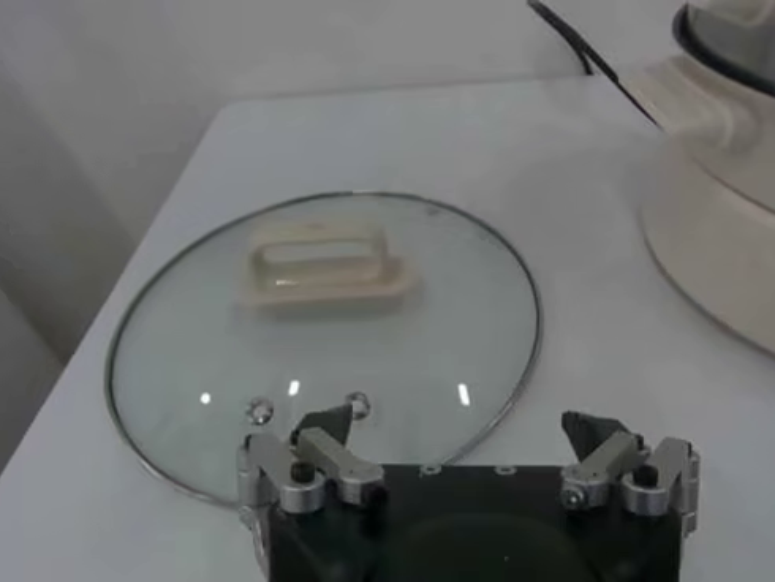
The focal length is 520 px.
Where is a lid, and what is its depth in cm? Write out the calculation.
Location: (353, 298)
Edges: (107, 382), (537, 298)
Size in the image = sqrt((537 - 107)^2 + (382 - 298)^2) = 438 px
Actual size: about 26.7 cm
Distance from the camera = focal length * actual size / size in the image = 520 * 26.7 / 438 = 31.7 cm
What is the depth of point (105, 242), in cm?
71.6
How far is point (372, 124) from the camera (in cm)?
54.7
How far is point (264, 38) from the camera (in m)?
0.567
